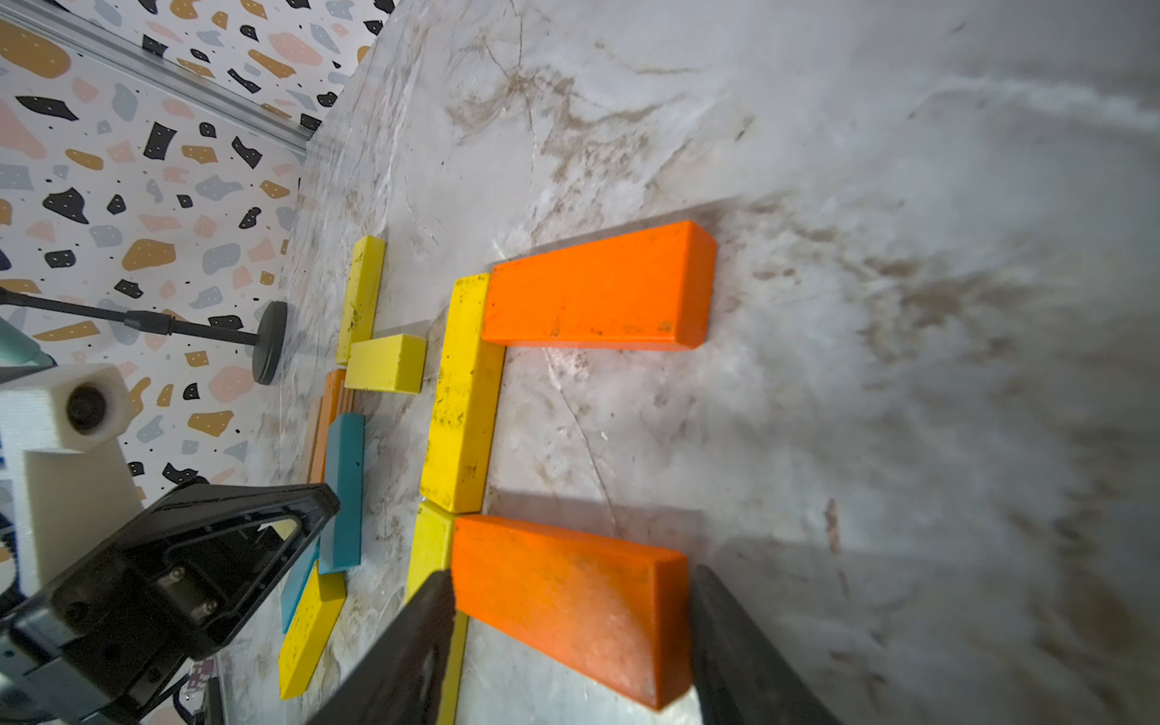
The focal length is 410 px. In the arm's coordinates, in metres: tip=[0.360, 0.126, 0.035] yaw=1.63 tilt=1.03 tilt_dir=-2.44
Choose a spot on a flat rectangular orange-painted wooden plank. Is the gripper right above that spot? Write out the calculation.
Flat rectangular orange-painted wooden plank: pixel (565, 604)
Spot straight below the gripper: (595, 587)
Gap right in the image ≈ -0.010 m
Gap up in the image ≈ -0.005 m
Image right, in the arm's axes = (cos(yaw), sin(yaw)) = (cos(1.63), sin(1.63)) = (-0.059, 0.998)
Image up, in the arm's axes = (-sin(yaw), cos(yaw)) = (-0.998, -0.059)
Move = gap right × image right + gap up × image up = -0.010 × (-0.059, 0.998) + (-0.005) × (-0.998, -0.059) = (0.006, -0.010) m
Target = tip + move = (0.360, 0.126) + (0.006, -0.010) = (0.366, 0.116) m
Length of the move = √(0.006² + (-0.010)²) = 0.012 m
Lined up (within 0.02 m)? 0.012 < 0.02, so yes
